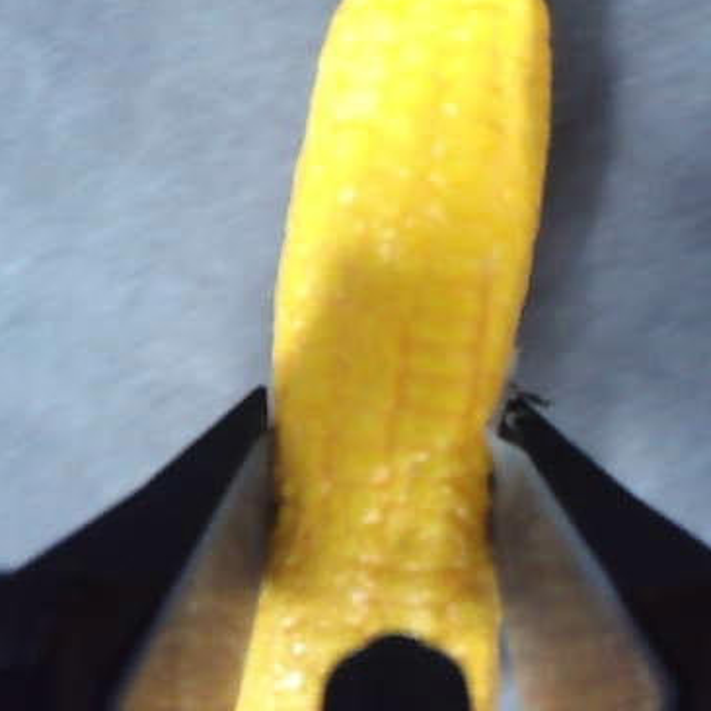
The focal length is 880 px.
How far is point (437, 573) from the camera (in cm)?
10.8
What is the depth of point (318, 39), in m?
0.145
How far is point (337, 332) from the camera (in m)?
0.110
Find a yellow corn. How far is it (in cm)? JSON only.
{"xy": [421, 164], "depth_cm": 10.9}
